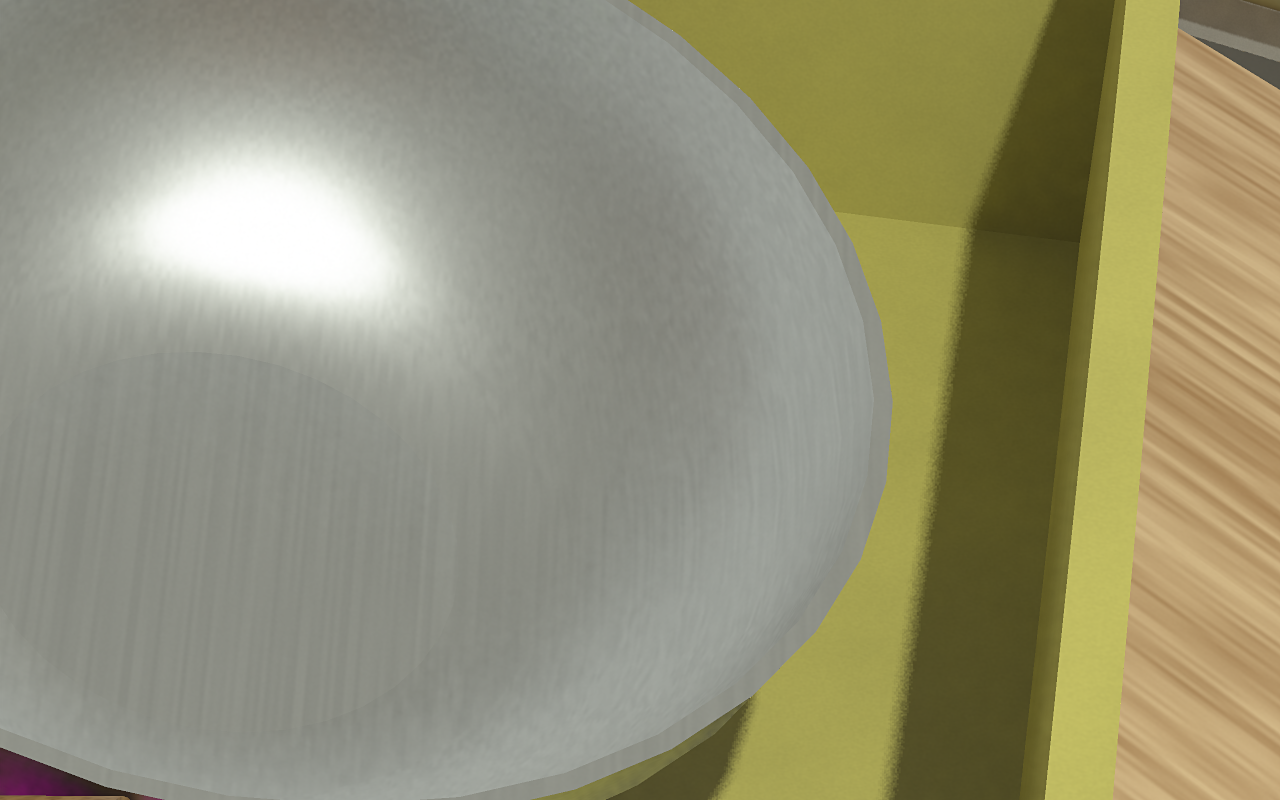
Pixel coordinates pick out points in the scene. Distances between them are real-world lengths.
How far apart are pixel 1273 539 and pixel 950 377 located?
0.070 m

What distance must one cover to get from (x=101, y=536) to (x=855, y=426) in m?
0.122

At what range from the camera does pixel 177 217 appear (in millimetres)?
720

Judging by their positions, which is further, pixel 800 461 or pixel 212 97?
pixel 212 97

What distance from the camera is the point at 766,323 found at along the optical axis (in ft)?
2.277

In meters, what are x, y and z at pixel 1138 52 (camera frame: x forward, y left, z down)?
(0.701, -0.081, -0.057)

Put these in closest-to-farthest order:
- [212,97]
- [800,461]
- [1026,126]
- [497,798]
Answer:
[497,798]
[800,461]
[212,97]
[1026,126]

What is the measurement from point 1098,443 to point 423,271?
0.146 m

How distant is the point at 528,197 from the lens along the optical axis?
2.365 ft

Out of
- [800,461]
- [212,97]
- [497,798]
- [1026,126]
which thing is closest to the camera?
[497,798]

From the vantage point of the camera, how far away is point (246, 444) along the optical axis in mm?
702

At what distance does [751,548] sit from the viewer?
2.210 ft

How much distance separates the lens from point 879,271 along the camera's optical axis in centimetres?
84.4

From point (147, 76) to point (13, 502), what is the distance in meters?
0.080

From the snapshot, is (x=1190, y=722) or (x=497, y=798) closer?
(x=497, y=798)

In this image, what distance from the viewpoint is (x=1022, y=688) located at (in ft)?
2.473

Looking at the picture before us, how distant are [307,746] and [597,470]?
0.073 meters

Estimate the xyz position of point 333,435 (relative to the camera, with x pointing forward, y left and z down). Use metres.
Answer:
(0.708, 0.051, 0.006)

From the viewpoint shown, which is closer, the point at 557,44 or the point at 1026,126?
the point at 557,44

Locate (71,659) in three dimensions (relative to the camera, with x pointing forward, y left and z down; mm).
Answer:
(665, 88, 40)

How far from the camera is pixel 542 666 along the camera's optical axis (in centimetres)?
67.9

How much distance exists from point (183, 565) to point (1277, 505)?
0.739 feet

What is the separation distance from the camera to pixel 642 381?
2.319 ft
